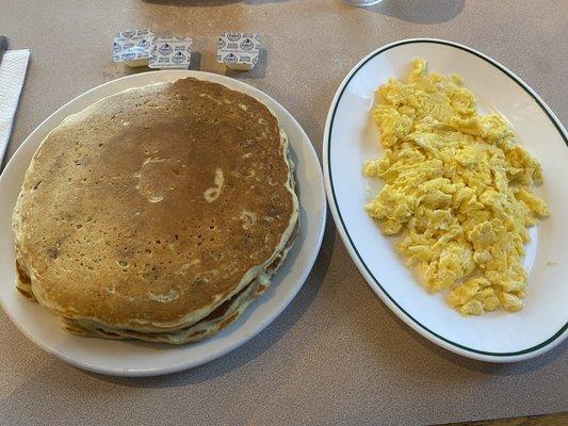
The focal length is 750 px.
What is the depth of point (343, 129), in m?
0.662
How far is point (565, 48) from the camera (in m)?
0.769
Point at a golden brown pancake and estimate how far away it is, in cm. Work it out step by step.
Location: (155, 208)
Edge pixels: (18, 282), (285, 140)
Apparent span = √((285 − 18)² + (282 − 140)²) = 302 px
True span ≈ 23.1 cm
Distance from the camera = focal length × true span / apparent span = 750 × 23.1 / 302 = 57.4 cm
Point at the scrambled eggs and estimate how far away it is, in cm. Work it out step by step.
Location: (455, 191)
Edge pixels: (415, 61), (506, 310)
Apparent span = √((506 − 415)² + (310 − 61)²) = 265 px
True span ≈ 22.3 cm
Distance from the camera = focal length × true span / apparent span = 750 × 22.3 / 265 = 63.1 cm
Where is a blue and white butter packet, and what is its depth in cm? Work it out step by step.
Location: (171, 53)
Edge pixels: (149, 55), (191, 50)
Apparent span = √((191 − 149)² + (55 − 50)²) = 42 px
True span ≈ 4.1 cm
Distance from the camera = focal length × true span / apparent span = 750 × 4.1 / 42 = 73.2 cm
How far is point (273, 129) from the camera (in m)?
0.617
